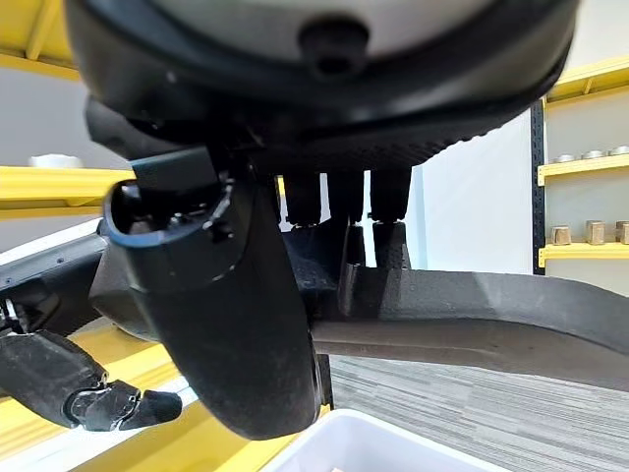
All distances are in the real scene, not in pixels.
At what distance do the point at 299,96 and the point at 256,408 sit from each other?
7.3 cm

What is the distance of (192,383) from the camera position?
0.235ft

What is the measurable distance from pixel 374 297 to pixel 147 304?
5.7 cm

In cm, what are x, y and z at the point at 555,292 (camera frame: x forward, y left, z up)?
(8.2, -6.6, -1.3)

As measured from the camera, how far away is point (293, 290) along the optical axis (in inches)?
2.75

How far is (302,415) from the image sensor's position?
0.277 feet

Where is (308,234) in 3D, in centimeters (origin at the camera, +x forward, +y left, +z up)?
(10.4, 0.2, 0.3)

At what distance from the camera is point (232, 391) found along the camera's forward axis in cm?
7.2

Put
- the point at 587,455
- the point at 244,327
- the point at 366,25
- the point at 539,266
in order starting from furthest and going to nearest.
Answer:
the point at 539,266 > the point at 587,455 > the point at 244,327 > the point at 366,25

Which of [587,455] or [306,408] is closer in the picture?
[306,408]

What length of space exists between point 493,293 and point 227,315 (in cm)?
7.0

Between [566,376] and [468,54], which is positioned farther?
[566,376]

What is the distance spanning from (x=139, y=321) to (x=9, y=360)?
146 mm

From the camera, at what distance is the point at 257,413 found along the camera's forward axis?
77 millimetres

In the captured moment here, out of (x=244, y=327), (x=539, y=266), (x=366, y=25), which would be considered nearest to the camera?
(x=366, y=25)

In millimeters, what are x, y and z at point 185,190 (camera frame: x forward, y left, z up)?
(59, 26, 11)

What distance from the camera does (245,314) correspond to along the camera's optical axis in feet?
0.21

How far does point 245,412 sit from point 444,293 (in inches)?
2.43

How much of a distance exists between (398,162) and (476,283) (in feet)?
0.13

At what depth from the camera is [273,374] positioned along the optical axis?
0.07 metres

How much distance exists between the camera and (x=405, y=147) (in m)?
0.07

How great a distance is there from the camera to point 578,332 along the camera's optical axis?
0.07 meters

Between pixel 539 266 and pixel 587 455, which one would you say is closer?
pixel 587 455
